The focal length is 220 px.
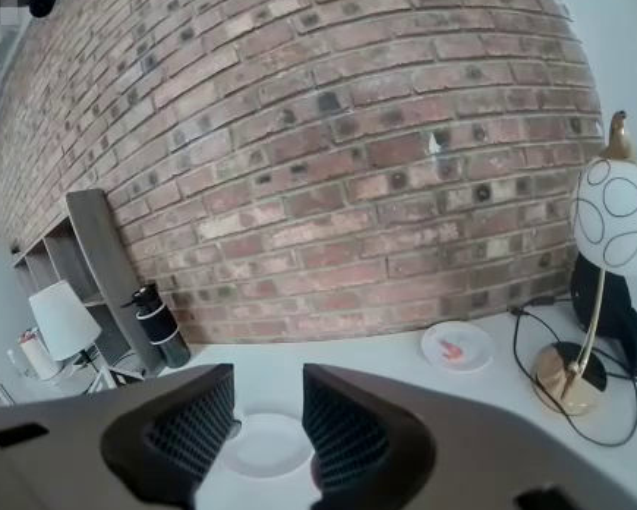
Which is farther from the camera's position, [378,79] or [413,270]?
[413,270]

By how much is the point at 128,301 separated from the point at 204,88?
621 millimetres

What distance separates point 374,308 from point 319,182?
30.5cm

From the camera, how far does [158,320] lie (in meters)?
0.47

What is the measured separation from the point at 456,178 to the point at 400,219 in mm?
137

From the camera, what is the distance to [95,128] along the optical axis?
399 millimetres

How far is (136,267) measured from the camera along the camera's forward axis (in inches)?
21.54

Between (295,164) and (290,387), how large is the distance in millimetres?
465

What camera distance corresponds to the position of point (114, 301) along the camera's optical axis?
0.46 metres

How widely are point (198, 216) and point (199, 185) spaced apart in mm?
75

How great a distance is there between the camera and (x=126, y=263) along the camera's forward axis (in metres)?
0.52

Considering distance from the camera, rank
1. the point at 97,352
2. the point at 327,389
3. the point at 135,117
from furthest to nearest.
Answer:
the point at 97,352 > the point at 135,117 > the point at 327,389

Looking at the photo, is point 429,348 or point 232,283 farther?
point 232,283

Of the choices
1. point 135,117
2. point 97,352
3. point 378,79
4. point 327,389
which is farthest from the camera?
point 97,352

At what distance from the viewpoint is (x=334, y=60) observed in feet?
1.14

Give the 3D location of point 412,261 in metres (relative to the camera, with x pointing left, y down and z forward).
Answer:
(-0.199, 0.013, 0.471)

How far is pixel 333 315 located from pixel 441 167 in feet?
1.29

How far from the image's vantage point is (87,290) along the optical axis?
1.728ft

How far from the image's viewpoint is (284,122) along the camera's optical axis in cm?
39.5

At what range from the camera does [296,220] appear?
0.46 meters

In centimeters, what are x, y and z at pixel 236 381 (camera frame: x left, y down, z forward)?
(18.6, 30.9, 46.4)

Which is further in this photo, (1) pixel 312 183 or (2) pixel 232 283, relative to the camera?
(2) pixel 232 283

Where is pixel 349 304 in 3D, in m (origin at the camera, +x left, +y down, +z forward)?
(-0.073, 0.113, 0.517)
